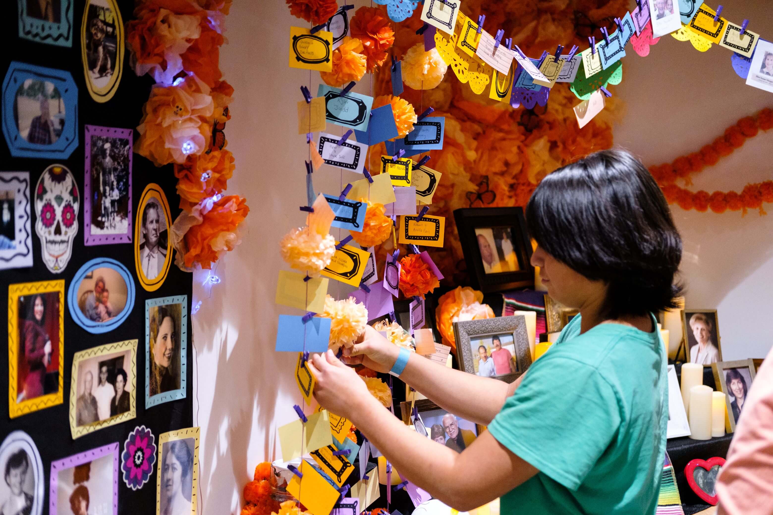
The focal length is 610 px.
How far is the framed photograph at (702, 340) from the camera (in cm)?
228.5
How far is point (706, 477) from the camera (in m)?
1.95
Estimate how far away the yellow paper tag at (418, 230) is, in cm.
160.3
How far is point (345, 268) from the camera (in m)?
1.33
